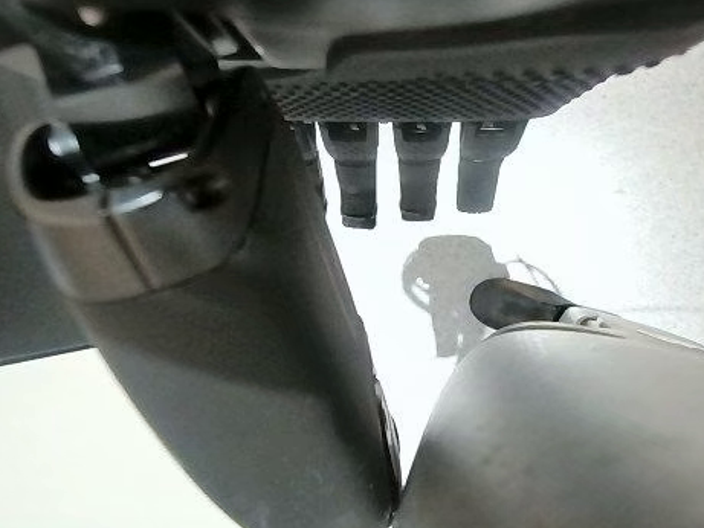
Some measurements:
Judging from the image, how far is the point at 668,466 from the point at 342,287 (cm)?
About 5.2 centimetres.
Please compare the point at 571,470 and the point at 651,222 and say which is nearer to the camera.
The point at 571,470 is closer to the camera.
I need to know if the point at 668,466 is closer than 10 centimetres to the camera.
Yes.
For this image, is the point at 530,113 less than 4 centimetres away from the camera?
No.
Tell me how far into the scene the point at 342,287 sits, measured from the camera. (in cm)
Approximately 7.1 centimetres.
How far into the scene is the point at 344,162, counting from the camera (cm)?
It's roughly 15.2 centimetres from the lens.
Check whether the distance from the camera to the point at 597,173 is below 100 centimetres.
Yes.
